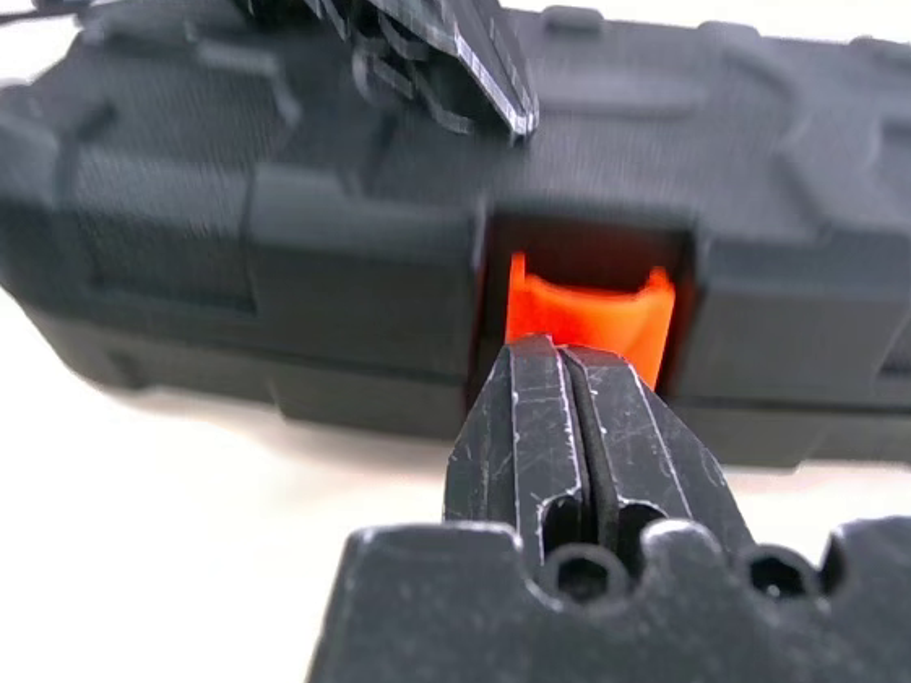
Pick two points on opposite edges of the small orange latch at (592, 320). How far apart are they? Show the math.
True span ≈ 2.8 cm
Edges: (506, 311), (669, 329)
Span in pixels = √((669 − 506)² + (329 − 311)²) = 164 px
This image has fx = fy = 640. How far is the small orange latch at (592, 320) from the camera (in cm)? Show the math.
Distance from the camera = focal length × true span ÷ span in pixels = 640 × 2.8 ÷ 164 = 10.9 cm
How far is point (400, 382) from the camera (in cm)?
12.6
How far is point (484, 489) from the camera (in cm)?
6.4
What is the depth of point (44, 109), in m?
0.112
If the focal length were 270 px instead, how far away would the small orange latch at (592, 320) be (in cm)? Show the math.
Distance from the camera = focal length × true span ÷ span in pixels = 270 × 2.8 ÷ 164 = 4.6 cm
